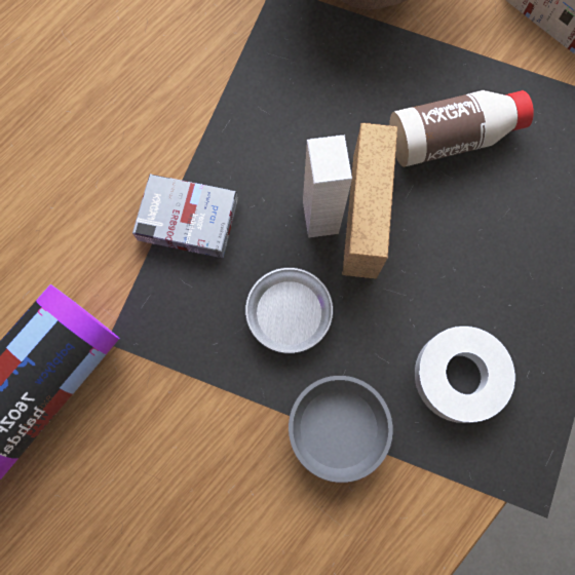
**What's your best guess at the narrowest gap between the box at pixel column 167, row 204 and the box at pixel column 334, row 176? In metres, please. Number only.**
0.05

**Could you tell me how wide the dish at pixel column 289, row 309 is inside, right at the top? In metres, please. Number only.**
0.06

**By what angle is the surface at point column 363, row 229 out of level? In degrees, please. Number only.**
0

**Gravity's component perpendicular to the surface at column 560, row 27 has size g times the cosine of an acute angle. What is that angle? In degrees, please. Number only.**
90

